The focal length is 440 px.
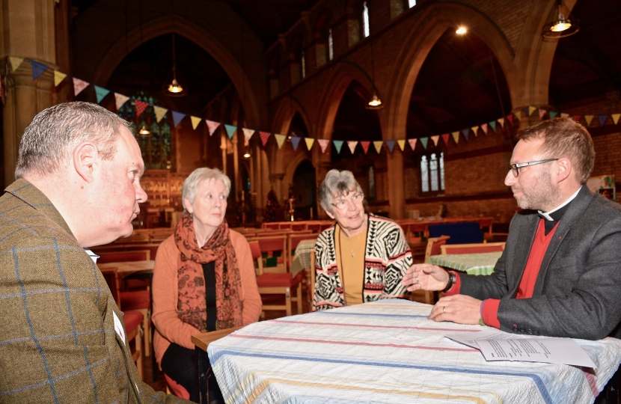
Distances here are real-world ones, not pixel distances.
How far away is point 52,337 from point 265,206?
17.5 meters

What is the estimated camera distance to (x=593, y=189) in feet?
28.8

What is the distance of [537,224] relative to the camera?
5.80ft

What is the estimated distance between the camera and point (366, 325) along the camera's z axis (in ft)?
4.87

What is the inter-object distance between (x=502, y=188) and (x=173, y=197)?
16.6 meters

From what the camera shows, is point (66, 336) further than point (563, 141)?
No

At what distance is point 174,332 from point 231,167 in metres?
24.7

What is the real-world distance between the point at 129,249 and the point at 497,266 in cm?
437

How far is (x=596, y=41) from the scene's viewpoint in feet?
33.8

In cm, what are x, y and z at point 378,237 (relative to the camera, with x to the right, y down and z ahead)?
(38, 20, 245)

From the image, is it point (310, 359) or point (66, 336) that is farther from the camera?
point (310, 359)

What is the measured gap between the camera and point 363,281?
2414 mm

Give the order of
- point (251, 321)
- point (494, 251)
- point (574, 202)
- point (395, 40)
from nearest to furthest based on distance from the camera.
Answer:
point (574, 202) < point (251, 321) < point (494, 251) < point (395, 40)

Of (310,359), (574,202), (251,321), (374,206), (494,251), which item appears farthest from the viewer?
(374,206)

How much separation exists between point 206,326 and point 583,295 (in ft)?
5.51

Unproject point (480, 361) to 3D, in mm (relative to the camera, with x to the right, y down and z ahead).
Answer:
(428, 401, 1101)

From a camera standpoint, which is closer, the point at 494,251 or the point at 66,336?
the point at 66,336

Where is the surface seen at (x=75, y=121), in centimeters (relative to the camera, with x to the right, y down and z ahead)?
(-46, -16, 87)

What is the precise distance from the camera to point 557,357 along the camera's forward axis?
110 centimetres

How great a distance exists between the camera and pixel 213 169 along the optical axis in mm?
2582

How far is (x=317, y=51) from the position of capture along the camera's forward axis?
1595 centimetres

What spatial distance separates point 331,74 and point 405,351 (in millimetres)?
14715

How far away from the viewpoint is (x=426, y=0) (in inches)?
434
